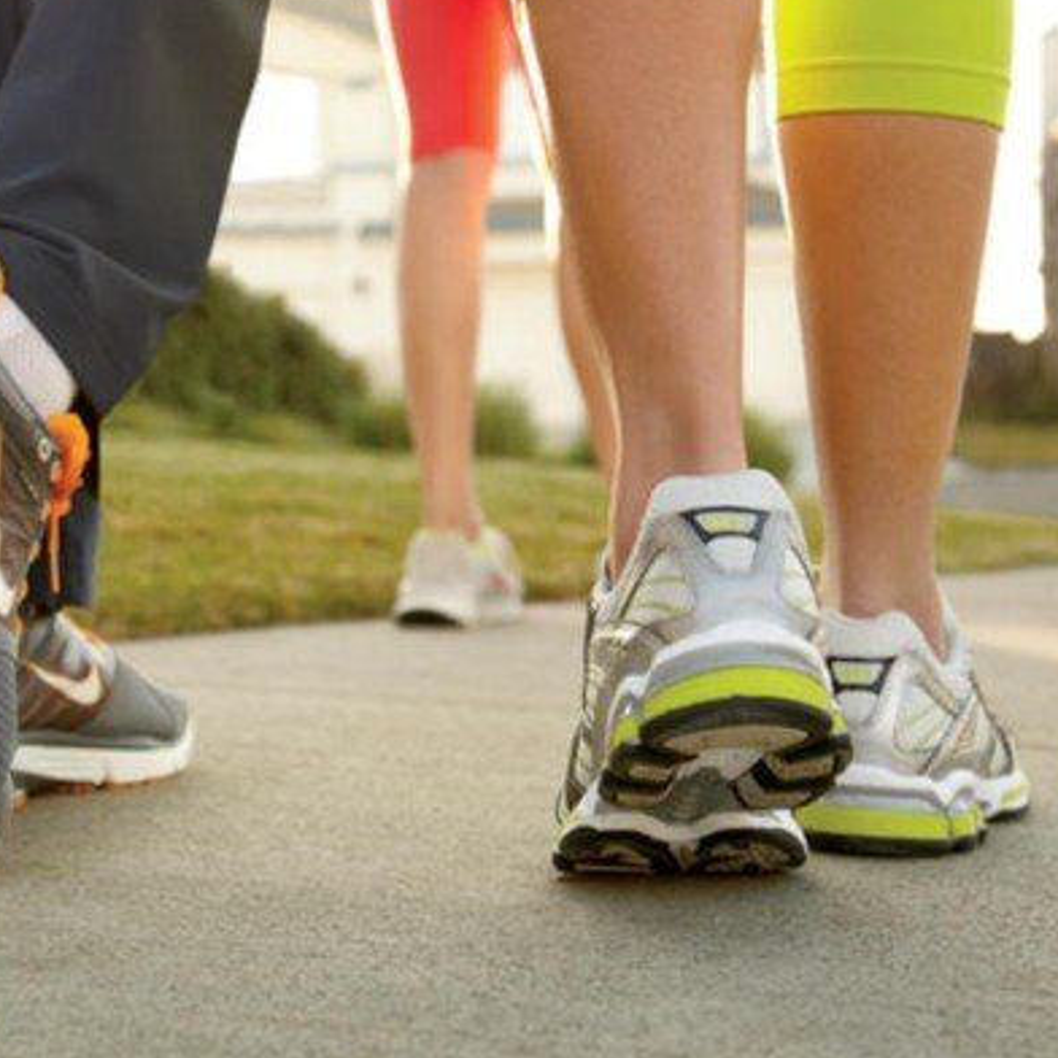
true width of the white running shoe at 703,692:
0.11 m
